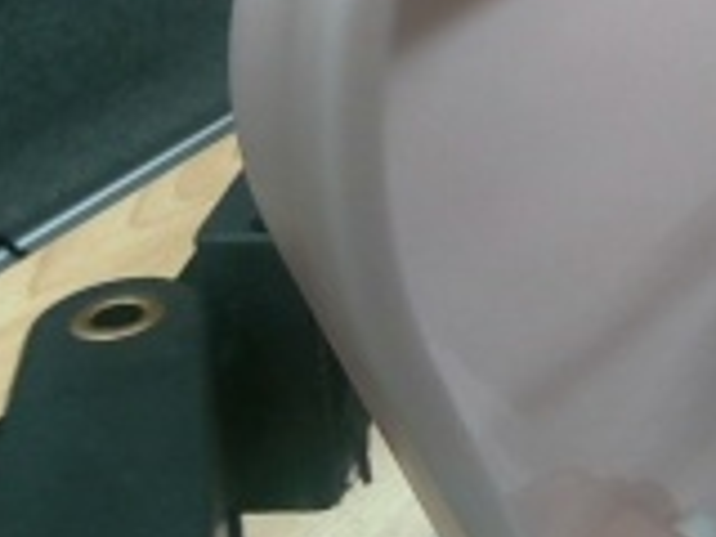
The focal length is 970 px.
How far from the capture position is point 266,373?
3.53 inches

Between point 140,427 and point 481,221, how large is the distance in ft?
0.13

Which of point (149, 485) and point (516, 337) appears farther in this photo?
point (516, 337)

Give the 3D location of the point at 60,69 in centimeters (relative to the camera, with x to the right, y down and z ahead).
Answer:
(-41.5, -29.0, 149.0)

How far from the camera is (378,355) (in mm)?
77

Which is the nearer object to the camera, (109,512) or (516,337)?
(109,512)

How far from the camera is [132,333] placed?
0.262 feet

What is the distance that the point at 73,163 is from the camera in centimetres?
138.2

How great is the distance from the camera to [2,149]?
141.5 centimetres

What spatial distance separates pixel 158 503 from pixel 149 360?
0.60 inches

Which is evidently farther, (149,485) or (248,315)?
(248,315)

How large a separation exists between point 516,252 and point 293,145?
3.5 cm

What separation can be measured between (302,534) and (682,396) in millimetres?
202

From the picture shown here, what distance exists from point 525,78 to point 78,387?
0.05m

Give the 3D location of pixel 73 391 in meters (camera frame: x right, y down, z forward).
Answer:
(-0.019, 0.008, 0.074)

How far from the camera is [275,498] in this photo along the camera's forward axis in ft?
0.31

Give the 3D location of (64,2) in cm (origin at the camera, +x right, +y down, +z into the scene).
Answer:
(-43.8, -41.2, 158.2)

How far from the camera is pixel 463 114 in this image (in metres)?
0.09

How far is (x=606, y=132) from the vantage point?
0.331 feet

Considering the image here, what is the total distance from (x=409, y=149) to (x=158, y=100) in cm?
138.0

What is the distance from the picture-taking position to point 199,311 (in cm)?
8.1
